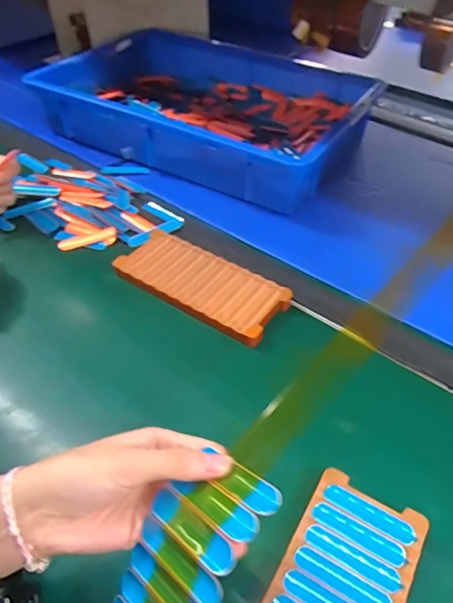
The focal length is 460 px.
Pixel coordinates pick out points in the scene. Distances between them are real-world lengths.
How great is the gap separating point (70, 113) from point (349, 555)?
655mm

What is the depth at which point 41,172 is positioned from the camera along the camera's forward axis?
61.7cm

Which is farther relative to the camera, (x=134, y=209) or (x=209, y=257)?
(x=134, y=209)

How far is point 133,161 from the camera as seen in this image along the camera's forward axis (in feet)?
2.127

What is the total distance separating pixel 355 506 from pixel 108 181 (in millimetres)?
480

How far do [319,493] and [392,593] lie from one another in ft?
0.235

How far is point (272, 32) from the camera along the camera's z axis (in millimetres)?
957

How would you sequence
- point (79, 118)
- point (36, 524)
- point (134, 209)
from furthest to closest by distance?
1. point (79, 118)
2. point (134, 209)
3. point (36, 524)

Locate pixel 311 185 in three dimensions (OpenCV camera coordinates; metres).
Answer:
(0.105, -0.143, 0.569)

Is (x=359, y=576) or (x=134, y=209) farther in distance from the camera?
(x=134, y=209)

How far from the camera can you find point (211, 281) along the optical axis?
46.9 centimetres

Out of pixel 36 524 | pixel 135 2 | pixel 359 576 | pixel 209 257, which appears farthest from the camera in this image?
pixel 135 2

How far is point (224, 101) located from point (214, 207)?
0.241 meters

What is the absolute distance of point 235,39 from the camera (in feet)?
3.129

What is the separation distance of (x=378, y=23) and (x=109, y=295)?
0.514m

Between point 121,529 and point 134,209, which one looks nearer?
point 121,529

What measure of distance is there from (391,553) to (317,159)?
41.4 cm

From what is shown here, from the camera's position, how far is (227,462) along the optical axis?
0.764ft

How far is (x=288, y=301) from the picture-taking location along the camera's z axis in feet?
1.485

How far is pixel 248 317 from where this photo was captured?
0.435 m

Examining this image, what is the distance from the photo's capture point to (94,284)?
1.636 ft

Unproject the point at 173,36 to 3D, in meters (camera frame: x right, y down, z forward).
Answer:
(-0.093, -0.464, 0.827)

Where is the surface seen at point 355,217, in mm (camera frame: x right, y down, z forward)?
(165, -107, 589)
